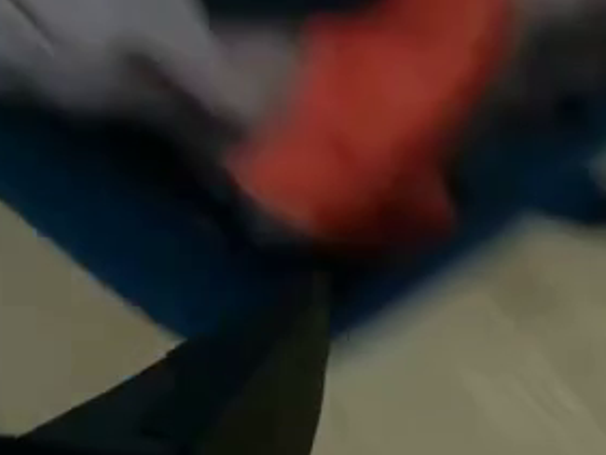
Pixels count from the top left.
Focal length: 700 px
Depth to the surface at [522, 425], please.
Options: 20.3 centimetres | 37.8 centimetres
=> 37.8 centimetres
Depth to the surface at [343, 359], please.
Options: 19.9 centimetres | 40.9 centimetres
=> 40.9 centimetres
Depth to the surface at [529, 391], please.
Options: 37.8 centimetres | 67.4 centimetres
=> 37.8 centimetres
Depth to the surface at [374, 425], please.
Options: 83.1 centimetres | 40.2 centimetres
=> 40.2 centimetres
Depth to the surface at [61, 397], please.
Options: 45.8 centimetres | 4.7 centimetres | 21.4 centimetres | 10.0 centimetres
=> 45.8 centimetres
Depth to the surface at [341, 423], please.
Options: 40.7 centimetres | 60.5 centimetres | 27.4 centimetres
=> 40.7 centimetres
